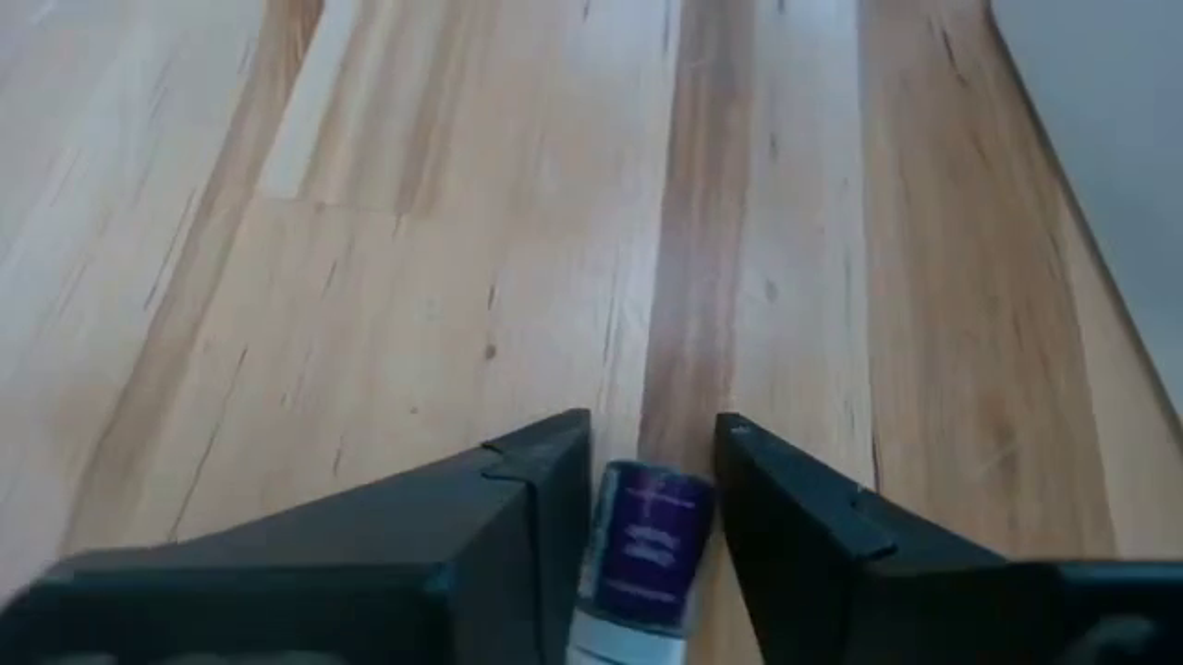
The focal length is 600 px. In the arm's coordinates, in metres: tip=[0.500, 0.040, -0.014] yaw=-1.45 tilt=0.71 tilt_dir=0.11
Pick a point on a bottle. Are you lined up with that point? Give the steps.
Bottle: pixel (644, 538)
Where the gripper would land if it went straight down: (660, 436)
Gap right in the image ≈ -0.004 m
Gap up in the image ≈ -0.019 m
Image right, in the arm's axes = (cos(yaw), sin(yaw)) = (cos(-1.45), sin(-1.45)) = (0.121, -0.993)
Image up, in the arm's axes = (-sin(yaw), cos(yaw)) = (0.993, 0.121)
Move = gap right × image right + gap up × image up = -0.004 × (0.121, -0.993) + (-0.019) × (0.993, 0.121) = (-0.019, 0.002) m
Target = tip + move = (0.500, 0.040) + (-0.019, 0.002) = (0.481, 0.042) m
Length of the move = √((-0.019)² + 0.002²) = 0.019 m
Lined up (within 0.02 m)? 0.019 < 0.02, so yes
